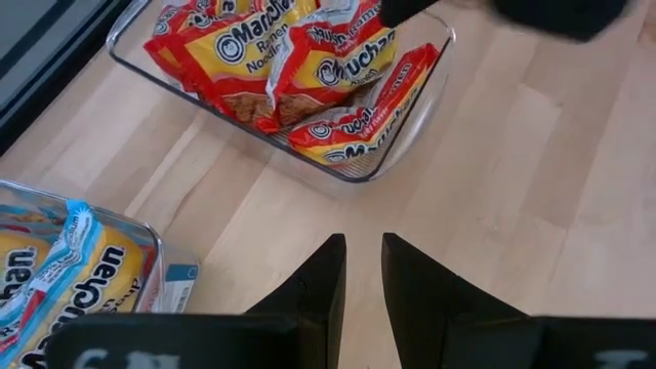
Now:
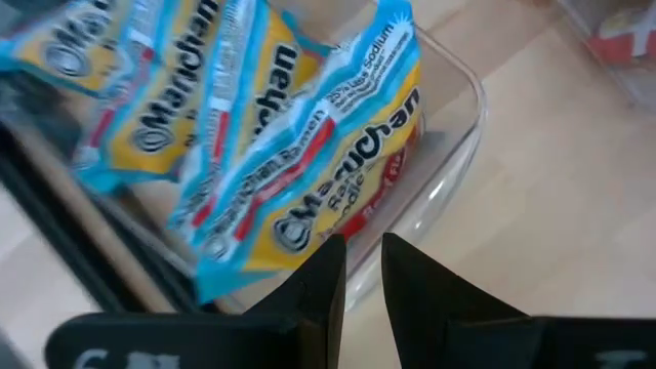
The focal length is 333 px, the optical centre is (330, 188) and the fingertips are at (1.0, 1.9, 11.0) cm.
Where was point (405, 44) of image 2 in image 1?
[90, 224]
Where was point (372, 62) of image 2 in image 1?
[72, 242]
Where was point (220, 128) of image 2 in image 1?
out of view
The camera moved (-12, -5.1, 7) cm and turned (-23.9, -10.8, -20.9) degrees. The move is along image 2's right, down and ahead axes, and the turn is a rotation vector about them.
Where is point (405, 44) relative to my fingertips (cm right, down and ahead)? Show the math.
In image 1: (90, 224)
Lens distortion: small
Corrected for the turn = (90, 224) rotated by (23.9, 10.8, 20.9) degrees = (185, 10)
Parallax in x = 185 − 405 = -220 px
Pixels from centre = 185 − 330 = -145 px
Depth = (focal length × move right − pixels from centre × move ahead) / parallax = (333 × (-12) − (-145) × 7) / (-220) = (-3996 − (-1015)) / (-220) = -2981 / (-220) = 13.6 cm
Right of the camera = (x − centre x) × depth / focal length = (405 − 330) × 13.6 / 333 = 3.1 cm
Down from the camera = (y − centre y) × depth / focal length = (44 − 188) × 13.6 / 333 = -5.9 cm
From the fingertips = (right, down, depth) − fingertips = (3.1, -5.9, 13.6) − (1.0, 1.9, 11.0) = (2.1, -7.8, 2.6) cm
Between the fingers? no
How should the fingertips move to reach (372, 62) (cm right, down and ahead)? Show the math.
In image 1: (72, 242)
Lens distortion: small
Corrected for the turn = (72, 242) rotated by (23.9, 10.8, 20.9) degrees = (168, 23)
Parallax in x = 168 − 372 = -204 px
Pixels from centre = 168 − 330 = -162 px
Depth = (focal length × move right − pixels from centre × move ahead) / parallax = (333 × (-12) − (-162) × 7) / (-204) = (-3996 − (-1134)) / (-204) = -2862 / (-204) = 14.0 cm
Right of the camera = (x − centre x) × depth / focal length = (372 − 330) × 14.0 / 333 = 1.8 cm
Down from the camera = (y − centre y) × depth / focal length = (62 − 188) × 14.0 / 333 = -5.3 cm
From the fingertips = (right, down, depth) − fingertips = (1.8, -5.3, 14.0) − (1.0, 1.9, 11.0) = (0.8, -7.2, 3.0) cm
Between the fingers? no
